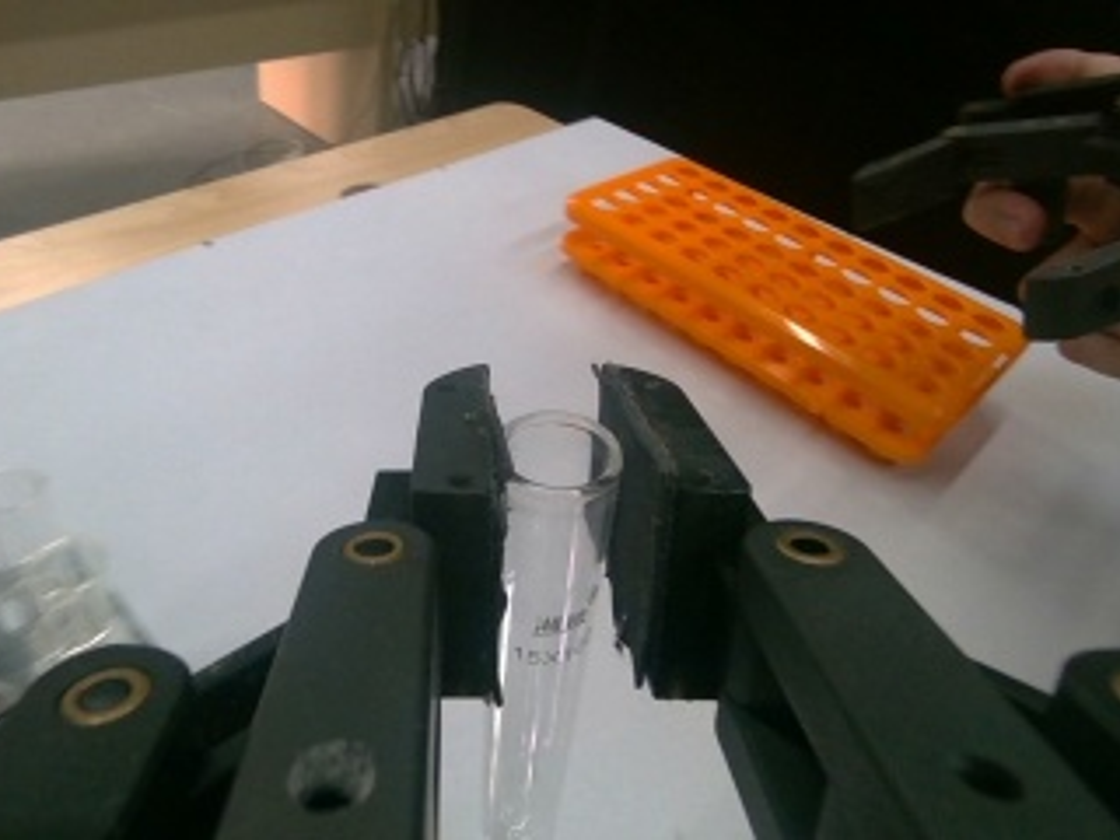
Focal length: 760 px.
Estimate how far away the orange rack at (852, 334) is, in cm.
39.8
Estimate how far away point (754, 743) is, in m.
0.071
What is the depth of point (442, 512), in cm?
7.8
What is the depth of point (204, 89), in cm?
227.8
